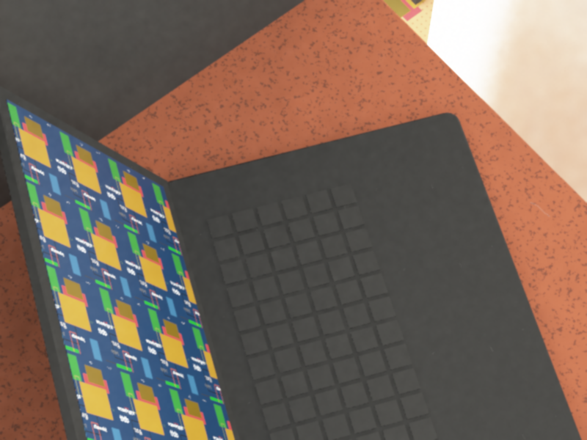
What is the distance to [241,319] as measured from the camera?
1.106 m

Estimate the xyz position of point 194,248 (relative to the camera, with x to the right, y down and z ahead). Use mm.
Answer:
(-72, 21, 1131)

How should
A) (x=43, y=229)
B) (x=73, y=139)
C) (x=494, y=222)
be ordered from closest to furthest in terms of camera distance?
(x=43, y=229) → (x=73, y=139) → (x=494, y=222)

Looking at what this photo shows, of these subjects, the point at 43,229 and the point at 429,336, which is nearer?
the point at 43,229

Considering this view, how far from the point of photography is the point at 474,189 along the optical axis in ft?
3.787

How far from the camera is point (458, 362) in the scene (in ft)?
3.589

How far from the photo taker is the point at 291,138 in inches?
46.68

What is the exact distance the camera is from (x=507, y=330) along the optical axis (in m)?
1.105

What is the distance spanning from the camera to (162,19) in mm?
1112

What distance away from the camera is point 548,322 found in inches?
44.13

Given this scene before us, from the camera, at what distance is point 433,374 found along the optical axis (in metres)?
1.090

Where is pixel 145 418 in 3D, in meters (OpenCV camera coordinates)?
(-0.091, 0.123, 0.956)

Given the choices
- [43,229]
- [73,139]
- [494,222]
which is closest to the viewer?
[43,229]

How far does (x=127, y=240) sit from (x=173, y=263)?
2.39 inches

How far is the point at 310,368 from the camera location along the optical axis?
1091 mm

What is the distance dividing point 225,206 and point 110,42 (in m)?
0.151

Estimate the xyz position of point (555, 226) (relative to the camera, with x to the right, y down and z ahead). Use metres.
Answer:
(0.196, 0.005, 1.155)

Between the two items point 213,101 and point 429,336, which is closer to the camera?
point 429,336

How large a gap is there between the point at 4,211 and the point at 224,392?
0.736ft

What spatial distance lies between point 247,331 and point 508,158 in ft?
0.808

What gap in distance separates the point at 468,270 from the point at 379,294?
2.67 inches

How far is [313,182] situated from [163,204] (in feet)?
0.376
